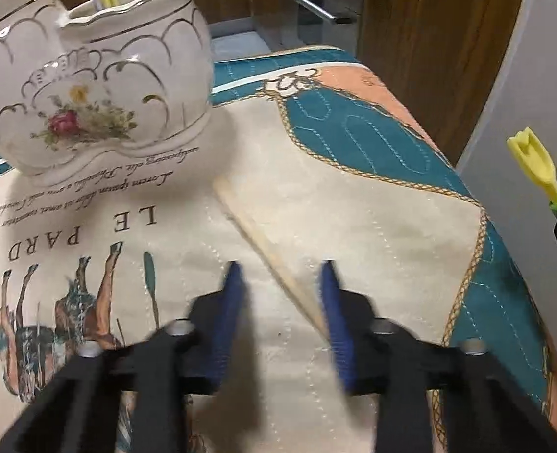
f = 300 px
how far away is the surface at 88,210 from the camera in this shot
In centimetres, please.
Answer:
15.2
Camera distance of the surface at 447,117? In centimetres, please.
Answer:
42.0
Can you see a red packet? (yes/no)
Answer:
no
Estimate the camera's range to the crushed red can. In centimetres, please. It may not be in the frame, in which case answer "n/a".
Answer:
n/a
Locate a single wooden chopstick and estimate the distance from the camera (centimetres). It may not be in the frame, in which case answer "n/a".
Answer:
263,240, 14.0 cm
Depth estimate for the desk at pixel 380,190, please. In centimetres, please. It may not be in the frame, in which case answer "n/a".
Answer:
15.5
Give a pixel on the ceramic utensil holder, and its distance along the optical axis in centimetres. It may not be in the frame, in which case answer "n/a".
Answer:
86,92, 12.3 cm
